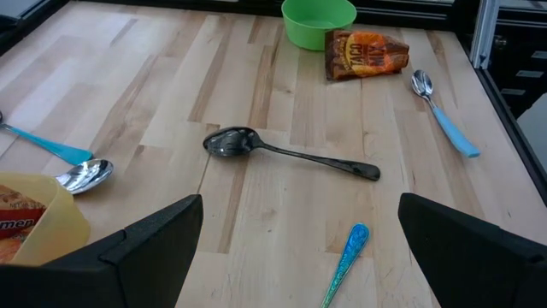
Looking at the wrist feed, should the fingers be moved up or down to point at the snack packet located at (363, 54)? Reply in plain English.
The answer is up.
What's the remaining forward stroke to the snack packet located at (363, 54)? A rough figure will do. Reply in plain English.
333 mm from the fingertips.
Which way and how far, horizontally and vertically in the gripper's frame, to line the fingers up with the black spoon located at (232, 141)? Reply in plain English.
It's 60 mm to the left and 36 mm down.
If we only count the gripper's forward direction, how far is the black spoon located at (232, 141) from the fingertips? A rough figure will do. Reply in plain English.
It's 205 mm.
